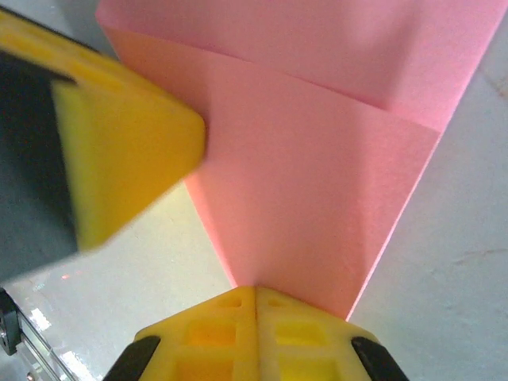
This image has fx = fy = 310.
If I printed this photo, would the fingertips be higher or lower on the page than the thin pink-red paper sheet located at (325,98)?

lower

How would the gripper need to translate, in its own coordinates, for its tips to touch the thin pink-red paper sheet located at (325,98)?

right 0.014 m; up 0.060 m; back 0.002 m

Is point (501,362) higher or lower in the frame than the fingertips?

lower

